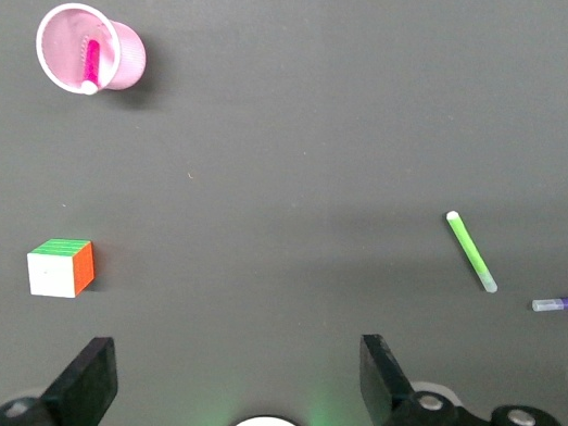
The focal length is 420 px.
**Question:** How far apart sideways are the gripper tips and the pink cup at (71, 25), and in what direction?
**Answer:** left 0.206 m

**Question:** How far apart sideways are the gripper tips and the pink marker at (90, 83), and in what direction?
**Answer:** left 0.171 m

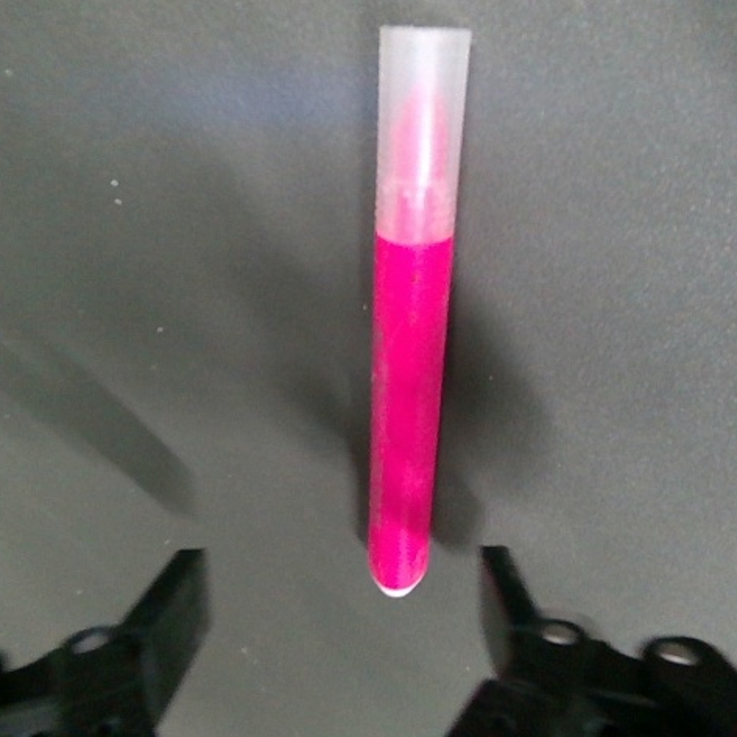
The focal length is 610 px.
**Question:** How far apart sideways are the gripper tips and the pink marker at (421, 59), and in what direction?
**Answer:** right 0.017 m

